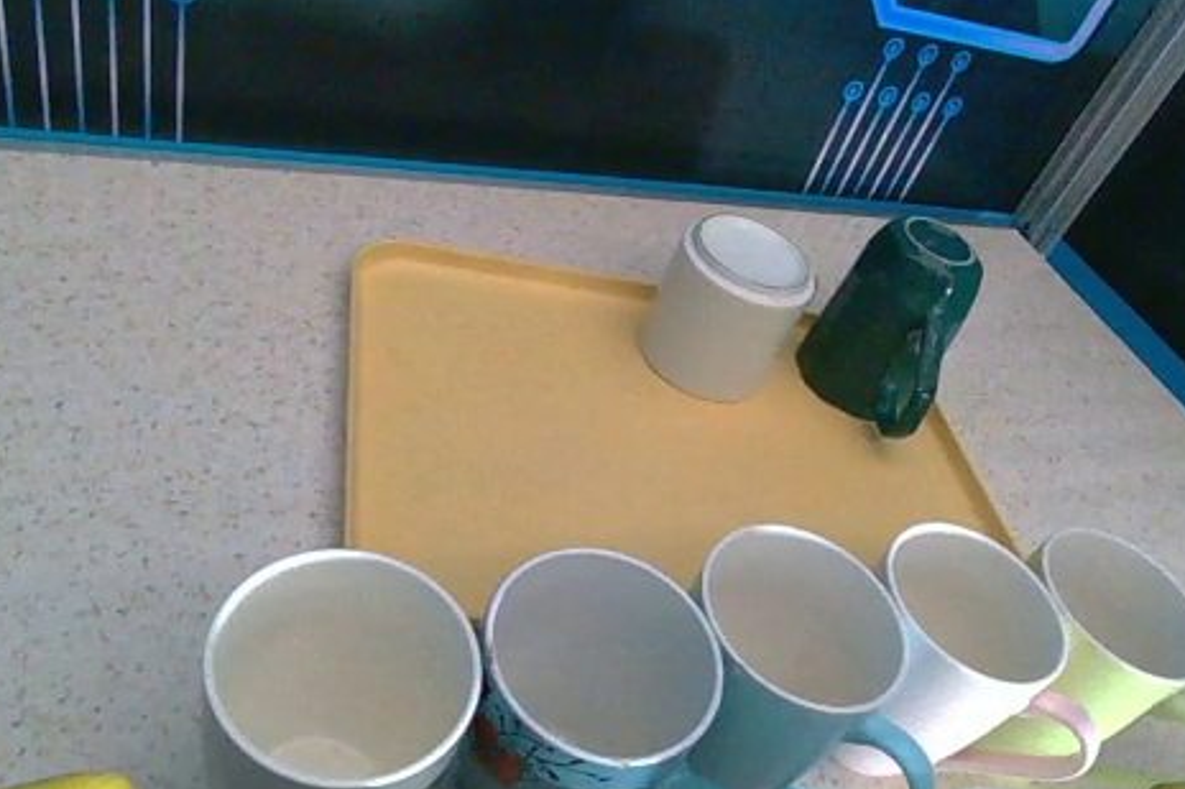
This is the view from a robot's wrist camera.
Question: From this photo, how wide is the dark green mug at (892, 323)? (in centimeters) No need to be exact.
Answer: About 7 centimeters, judging by the image.

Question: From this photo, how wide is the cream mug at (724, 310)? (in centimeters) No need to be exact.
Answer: About 8 centimeters, judging by the image.

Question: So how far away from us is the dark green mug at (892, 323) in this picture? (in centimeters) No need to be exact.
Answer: That's 59 centimeters.

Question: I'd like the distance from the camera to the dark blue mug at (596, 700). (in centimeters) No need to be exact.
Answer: Maybe 39 centimeters.

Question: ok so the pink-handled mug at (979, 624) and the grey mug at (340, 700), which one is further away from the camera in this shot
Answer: The farther one is the pink-handled mug.

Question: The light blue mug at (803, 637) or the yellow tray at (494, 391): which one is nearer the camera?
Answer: Closer: the light blue mug

